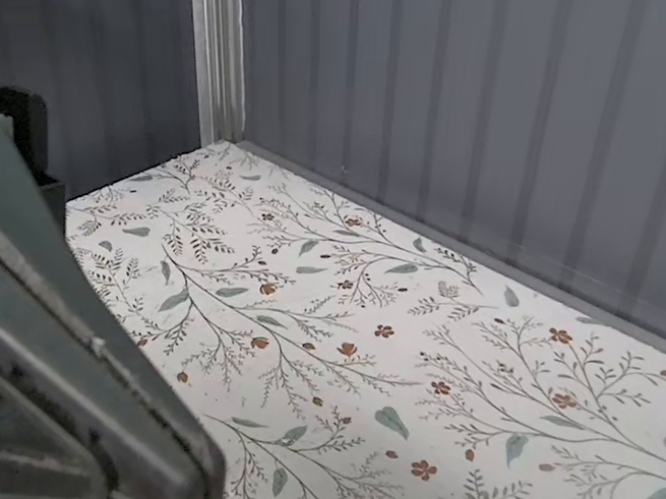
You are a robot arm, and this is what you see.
Input: Which is closest to the camera between the spot at x=219, y=398 and the spot at x=241, y=188?
Output: spot at x=219, y=398
Input: When you look at this picture and think about how far things are from the camera, which would you say is nearer, the spot at x=626, y=101 or the spot at x=489, y=485?
Output: spot at x=489, y=485
Input: For the spot at x=140, y=423 and the spot at x=425, y=457, whose distance to the camera is larger?
Output: spot at x=425, y=457
Input: how far away is the spot at x=488, y=391 from the camera in this shot
(Unit: inches)
Output: 21.9
